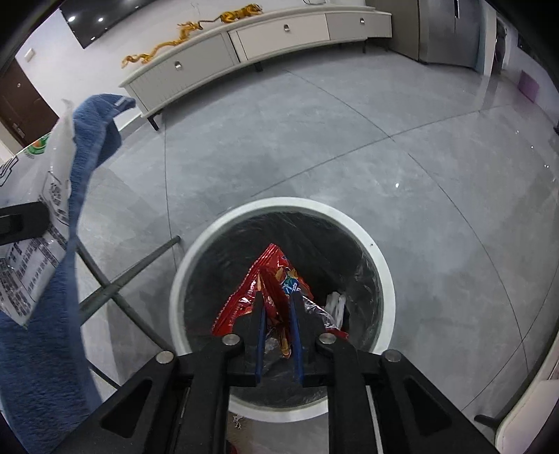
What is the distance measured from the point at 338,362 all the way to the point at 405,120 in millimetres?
910

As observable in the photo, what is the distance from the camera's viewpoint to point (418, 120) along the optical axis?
0.622m

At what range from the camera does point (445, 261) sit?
41.5 cm

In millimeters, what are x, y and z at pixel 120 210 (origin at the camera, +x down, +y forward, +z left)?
(-144, 764, 691)

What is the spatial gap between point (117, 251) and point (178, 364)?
830 millimetres

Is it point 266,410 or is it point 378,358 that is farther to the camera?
point 266,410

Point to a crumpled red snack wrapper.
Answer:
(245, 296)

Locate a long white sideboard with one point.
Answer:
[245, 38]

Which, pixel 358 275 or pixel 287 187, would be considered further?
pixel 287 187

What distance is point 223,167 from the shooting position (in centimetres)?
69.5

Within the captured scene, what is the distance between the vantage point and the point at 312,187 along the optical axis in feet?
1.907

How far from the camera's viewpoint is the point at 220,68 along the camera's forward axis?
0.870 m

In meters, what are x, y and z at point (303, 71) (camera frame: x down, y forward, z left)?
(-0.979, 0.934, -0.152)

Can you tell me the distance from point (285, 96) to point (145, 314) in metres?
1.037

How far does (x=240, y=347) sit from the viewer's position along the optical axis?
2.97 inches

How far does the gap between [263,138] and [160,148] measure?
56.4 cm

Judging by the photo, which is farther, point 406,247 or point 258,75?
point 258,75

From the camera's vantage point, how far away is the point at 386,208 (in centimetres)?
50.7

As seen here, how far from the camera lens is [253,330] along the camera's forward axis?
87 mm
